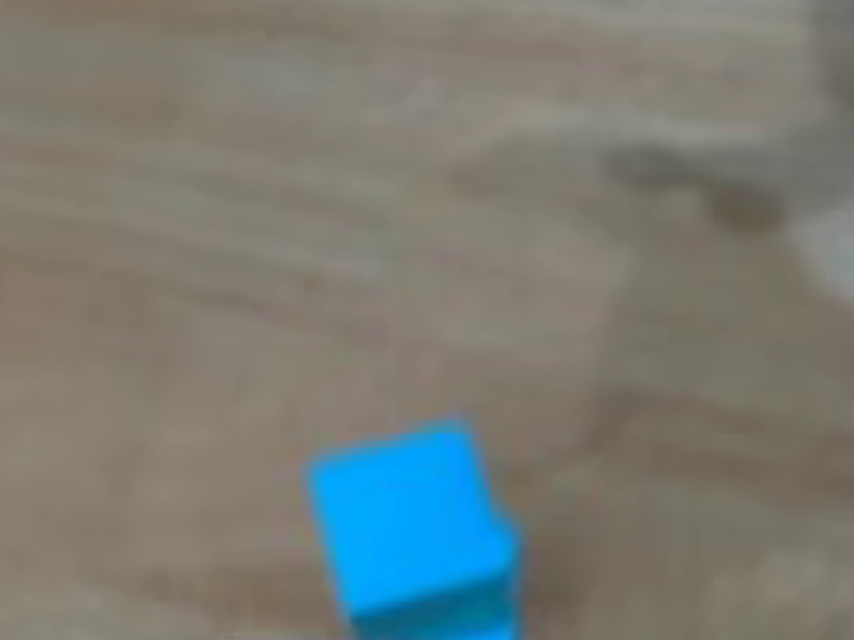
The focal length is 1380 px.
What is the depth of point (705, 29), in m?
0.353
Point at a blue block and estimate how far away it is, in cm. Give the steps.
Location: (425, 554)
Edges: (337, 597), (515, 546)
Apparent size = sqrt((515 - 337)**2 + (597 - 546)**2) = 185 px
Actual size ~ 3.2 cm
Distance = focal length * actual size / apparent size = 1380 * 3.2 / 185 = 23.9 cm
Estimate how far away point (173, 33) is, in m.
0.384
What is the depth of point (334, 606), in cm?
30.2
